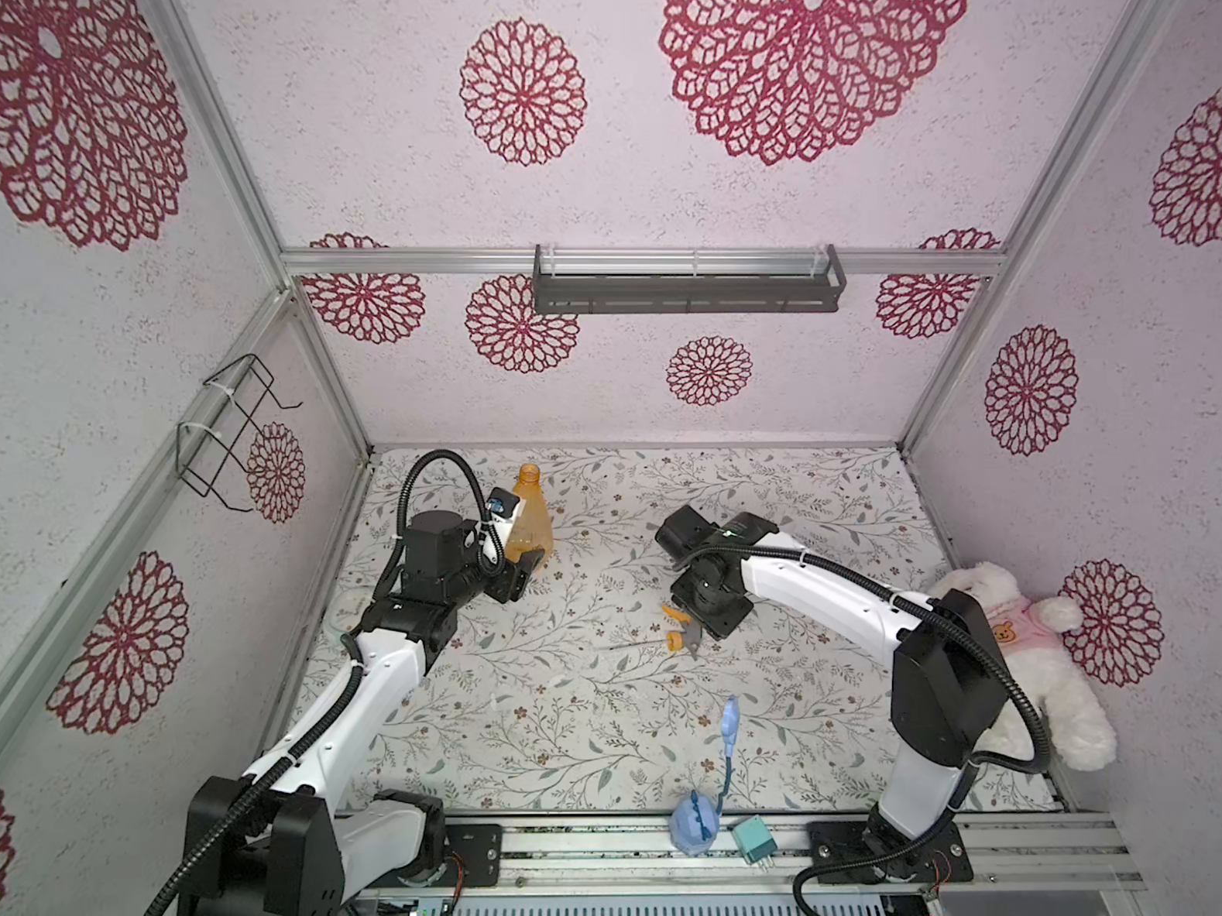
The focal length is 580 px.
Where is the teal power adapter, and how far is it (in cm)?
(758, 845), 74.3 cm
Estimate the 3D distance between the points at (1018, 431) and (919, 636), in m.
0.692
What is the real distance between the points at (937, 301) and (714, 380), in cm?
41.5
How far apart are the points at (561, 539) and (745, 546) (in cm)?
52.8
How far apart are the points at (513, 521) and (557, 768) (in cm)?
37.7
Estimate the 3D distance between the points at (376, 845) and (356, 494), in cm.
80.0
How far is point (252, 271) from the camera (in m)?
0.910
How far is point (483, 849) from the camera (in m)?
0.757
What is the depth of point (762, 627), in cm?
97.3
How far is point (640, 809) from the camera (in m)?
0.793
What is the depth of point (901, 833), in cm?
64.0
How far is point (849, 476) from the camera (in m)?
1.192
